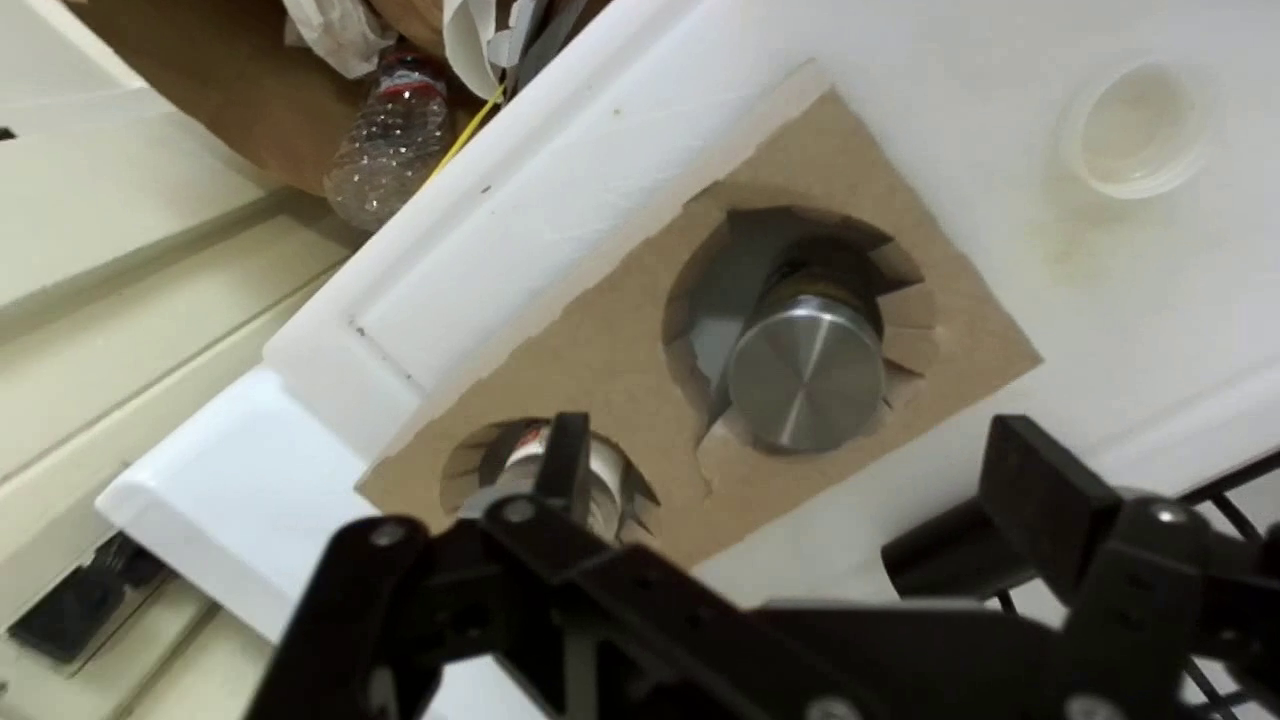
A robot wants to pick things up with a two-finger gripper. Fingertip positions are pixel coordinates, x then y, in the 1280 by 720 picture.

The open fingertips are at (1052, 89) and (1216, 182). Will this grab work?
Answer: Yes

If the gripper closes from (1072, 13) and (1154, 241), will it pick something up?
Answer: Yes

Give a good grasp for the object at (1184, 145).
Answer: [[1064, 211], [1139, 130]]

